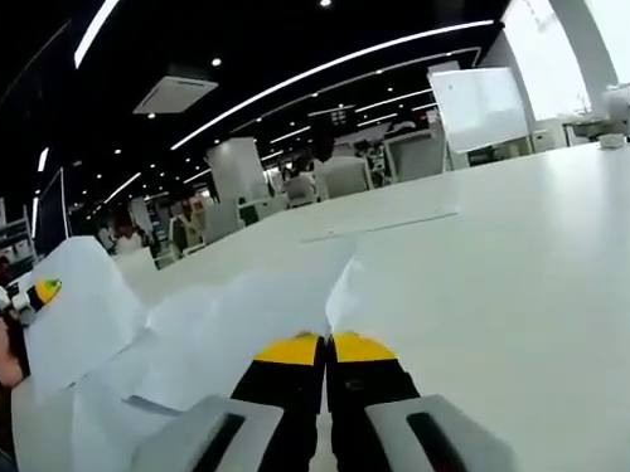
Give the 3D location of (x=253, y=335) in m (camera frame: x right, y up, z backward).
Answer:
(-0.055, -0.090, -0.223)

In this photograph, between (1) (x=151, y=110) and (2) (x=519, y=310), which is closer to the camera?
(2) (x=519, y=310)

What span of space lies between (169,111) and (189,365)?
13.570ft

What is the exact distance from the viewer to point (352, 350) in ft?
0.313

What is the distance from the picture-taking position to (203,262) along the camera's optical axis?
23.85 inches

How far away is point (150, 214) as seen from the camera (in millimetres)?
4741

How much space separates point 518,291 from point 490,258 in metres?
0.067

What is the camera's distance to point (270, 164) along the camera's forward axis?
5.355 meters

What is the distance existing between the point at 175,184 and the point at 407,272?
568.6 cm

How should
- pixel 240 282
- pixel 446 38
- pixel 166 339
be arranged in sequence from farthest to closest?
pixel 446 38 > pixel 240 282 > pixel 166 339

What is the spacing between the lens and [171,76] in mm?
2367

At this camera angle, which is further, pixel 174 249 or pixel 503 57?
pixel 503 57

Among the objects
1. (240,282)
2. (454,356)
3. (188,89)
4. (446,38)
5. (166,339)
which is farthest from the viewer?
(446,38)

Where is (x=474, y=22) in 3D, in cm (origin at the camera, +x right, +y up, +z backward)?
(247.2, 328.1, -251.8)

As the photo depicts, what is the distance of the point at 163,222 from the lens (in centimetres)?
481.0

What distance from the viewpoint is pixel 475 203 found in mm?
401

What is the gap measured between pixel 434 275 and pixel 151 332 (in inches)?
12.77

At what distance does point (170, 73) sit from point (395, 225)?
325.4 centimetres

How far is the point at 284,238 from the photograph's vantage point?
0.612 metres

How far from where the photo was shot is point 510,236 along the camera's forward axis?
236 millimetres

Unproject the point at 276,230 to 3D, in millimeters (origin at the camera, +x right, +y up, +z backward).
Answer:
(-106, 13, -730)

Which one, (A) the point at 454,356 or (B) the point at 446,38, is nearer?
(A) the point at 454,356

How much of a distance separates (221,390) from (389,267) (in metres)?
0.209
